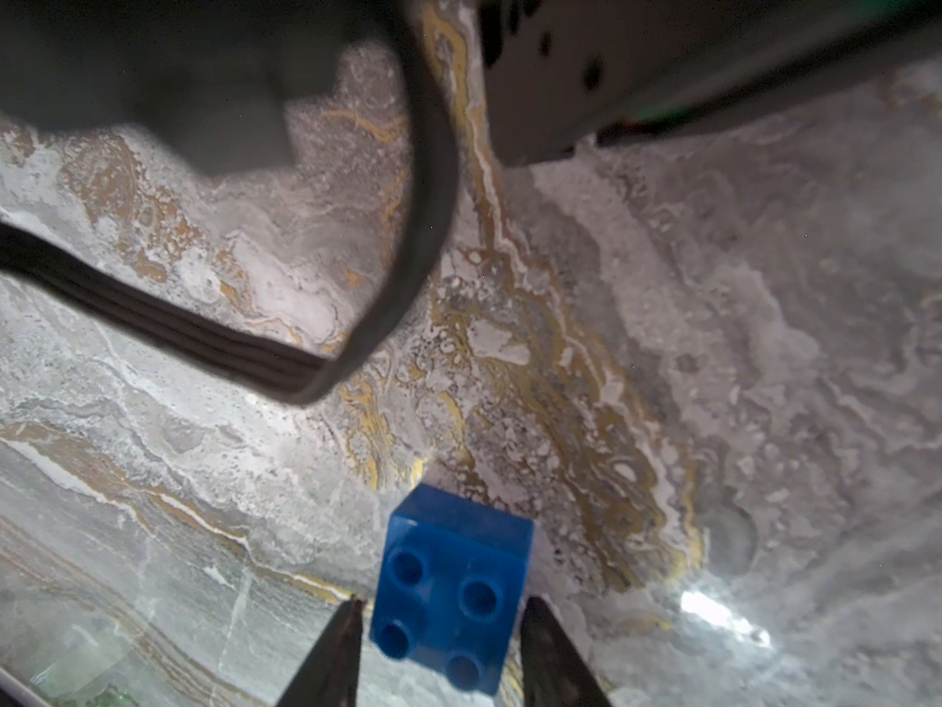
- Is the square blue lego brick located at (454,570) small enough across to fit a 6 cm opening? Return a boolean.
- True
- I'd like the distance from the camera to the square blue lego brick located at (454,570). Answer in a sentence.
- The square blue lego brick located at (454,570) has a depth from the camera of 9.2 cm.
